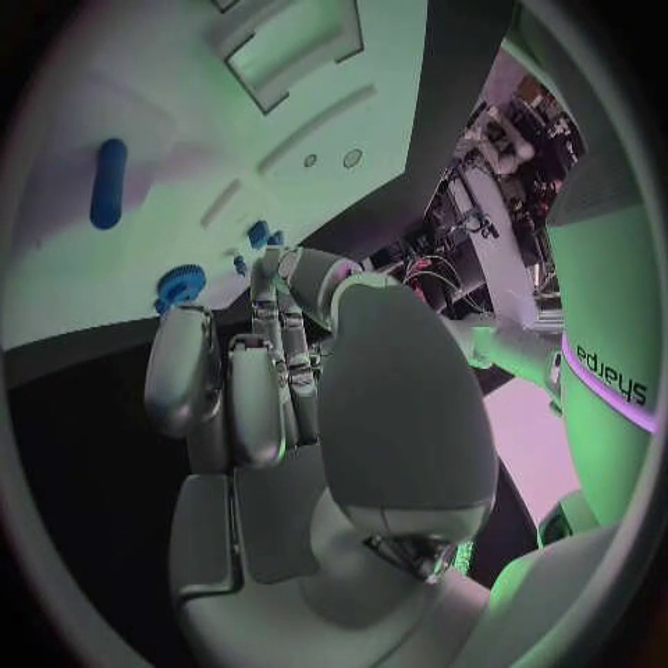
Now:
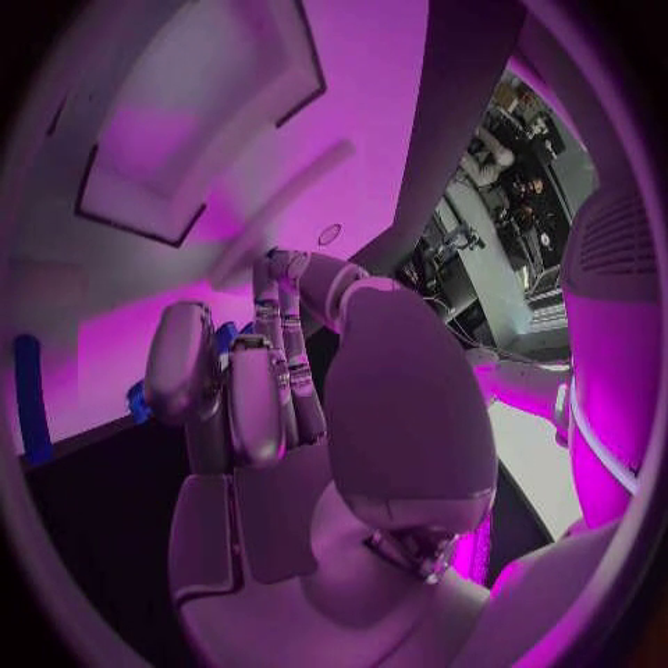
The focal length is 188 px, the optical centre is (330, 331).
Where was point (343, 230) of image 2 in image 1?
[363, 157]
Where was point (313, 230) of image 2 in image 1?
[341, 150]
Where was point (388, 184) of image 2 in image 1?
[401, 129]
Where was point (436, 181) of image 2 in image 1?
[444, 140]
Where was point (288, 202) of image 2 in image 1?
[328, 118]
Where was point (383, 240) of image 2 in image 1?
[396, 187]
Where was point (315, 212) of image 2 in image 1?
[344, 134]
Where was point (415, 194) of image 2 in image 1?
[425, 146]
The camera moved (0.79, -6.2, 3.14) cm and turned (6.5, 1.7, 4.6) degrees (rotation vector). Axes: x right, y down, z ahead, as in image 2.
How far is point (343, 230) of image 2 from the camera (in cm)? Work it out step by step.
In image 1: (363, 157)
Lens distortion: too large to triangulate
Estimated depth: about 16.6 cm
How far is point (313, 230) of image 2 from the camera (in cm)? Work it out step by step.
In image 1: (341, 150)
Lens distortion: too large to triangulate
Estimated depth: about 13.4 cm
